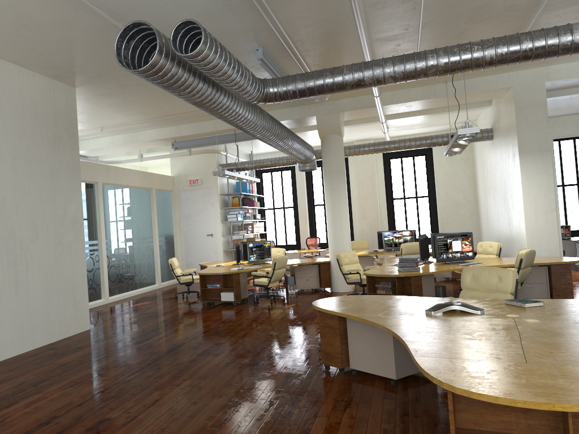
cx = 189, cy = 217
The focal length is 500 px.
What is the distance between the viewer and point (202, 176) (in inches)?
640

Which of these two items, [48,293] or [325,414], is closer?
[325,414]

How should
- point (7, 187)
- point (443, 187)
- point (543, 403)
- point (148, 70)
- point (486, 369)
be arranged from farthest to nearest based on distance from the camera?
point (443, 187), point (7, 187), point (148, 70), point (486, 369), point (543, 403)

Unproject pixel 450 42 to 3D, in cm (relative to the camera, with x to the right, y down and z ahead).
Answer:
(423, -283, 812)

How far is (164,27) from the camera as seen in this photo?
6789mm

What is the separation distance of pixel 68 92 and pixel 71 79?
0.38 meters

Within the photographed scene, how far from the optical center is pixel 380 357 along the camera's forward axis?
507 cm

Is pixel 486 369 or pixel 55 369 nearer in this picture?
pixel 486 369

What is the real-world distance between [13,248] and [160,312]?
3949 millimetres

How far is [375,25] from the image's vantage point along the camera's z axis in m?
7.23

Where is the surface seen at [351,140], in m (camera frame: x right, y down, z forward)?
(5.65, -2.67, 17.49)

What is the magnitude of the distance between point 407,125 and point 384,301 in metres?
11.3

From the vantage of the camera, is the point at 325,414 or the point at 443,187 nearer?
the point at 325,414

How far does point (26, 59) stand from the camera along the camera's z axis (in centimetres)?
762

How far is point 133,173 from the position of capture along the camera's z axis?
14147 mm

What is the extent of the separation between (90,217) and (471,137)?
8.19 metres

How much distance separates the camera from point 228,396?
4.96 meters

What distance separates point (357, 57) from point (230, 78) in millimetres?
3860

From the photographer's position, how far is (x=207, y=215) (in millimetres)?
16223

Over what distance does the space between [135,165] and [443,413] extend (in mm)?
17077

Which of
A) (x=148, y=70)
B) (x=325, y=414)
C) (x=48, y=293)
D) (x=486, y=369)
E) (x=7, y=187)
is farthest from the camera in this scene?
(x=48, y=293)

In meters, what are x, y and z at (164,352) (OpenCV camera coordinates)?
(-0.34, 1.89, 6.99)

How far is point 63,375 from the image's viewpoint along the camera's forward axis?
6147 millimetres
